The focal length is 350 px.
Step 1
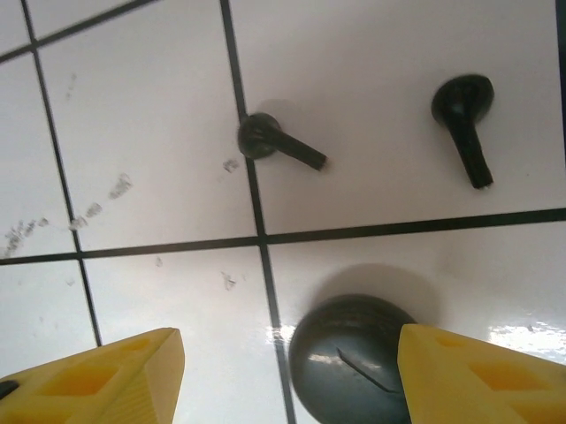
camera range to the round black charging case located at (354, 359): 12 centimetres
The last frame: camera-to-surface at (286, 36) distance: 12 centimetres
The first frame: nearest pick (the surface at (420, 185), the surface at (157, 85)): The surface at (420, 185)
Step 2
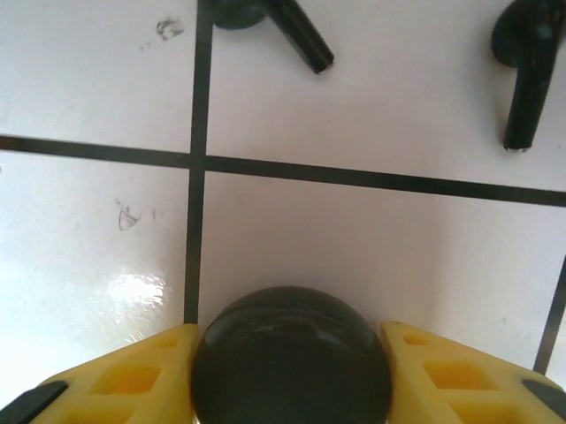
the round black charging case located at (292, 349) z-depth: 7 centimetres
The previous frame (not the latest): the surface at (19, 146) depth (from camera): 17 centimetres
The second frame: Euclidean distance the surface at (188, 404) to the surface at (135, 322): 3 centimetres
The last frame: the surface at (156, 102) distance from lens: 8 centimetres
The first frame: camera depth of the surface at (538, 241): 10 centimetres
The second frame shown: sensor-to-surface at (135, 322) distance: 10 centimetres
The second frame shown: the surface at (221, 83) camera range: 8 centimetres
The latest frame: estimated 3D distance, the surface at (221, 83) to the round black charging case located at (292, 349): 6 centimetres
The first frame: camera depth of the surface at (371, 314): 12 centimetres
